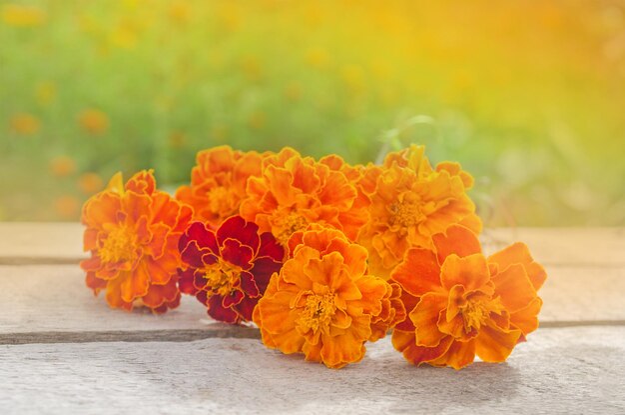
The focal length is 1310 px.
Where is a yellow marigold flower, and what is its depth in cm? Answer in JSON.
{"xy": [326, 301], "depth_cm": 43.8}
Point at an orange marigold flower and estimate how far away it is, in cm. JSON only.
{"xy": [465, 301], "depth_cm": 43.9}
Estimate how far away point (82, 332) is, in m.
0.479
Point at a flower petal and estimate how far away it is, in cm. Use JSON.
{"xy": [428, 319], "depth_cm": 44.1}
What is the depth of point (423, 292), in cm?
44.9
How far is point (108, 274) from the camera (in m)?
0.504
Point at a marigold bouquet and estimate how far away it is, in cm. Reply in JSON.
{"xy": [316, 257], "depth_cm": 44.0}
